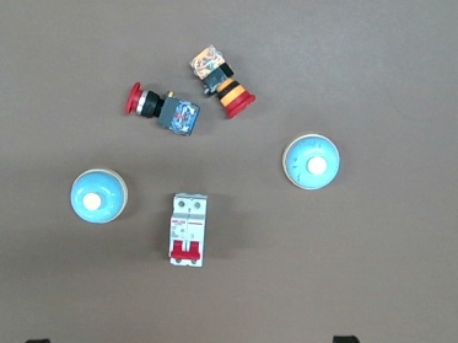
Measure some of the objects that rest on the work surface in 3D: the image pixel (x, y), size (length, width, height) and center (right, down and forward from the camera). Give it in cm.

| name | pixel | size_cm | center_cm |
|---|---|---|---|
| white circuit breaker | [188, 219] | [7.4, 3.7, 6.7] | [-4.4, 6.1, 53.2] |
| blue round cap | [311, 161] | [6.0, 5.8, 4.1] | [9.2, -1.2, 53.6] |
| blue round cap | [98, 196] | [5.9, 5.7, 4.3] | [-14.5, 2.6, 53.8] |

